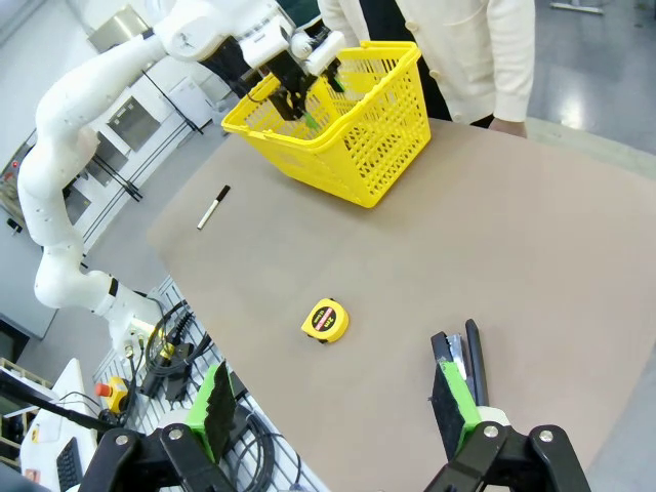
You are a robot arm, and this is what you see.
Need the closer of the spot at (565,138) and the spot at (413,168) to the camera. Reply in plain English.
The spot at (413,168) is closest.
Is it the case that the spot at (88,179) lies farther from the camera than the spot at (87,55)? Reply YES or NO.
YES.
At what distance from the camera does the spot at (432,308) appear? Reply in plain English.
It's 47 centimeters away.
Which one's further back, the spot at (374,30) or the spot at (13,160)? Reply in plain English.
Probably the spot at (13,160).
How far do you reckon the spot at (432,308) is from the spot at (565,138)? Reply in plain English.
My estimate is 161 centimeters.
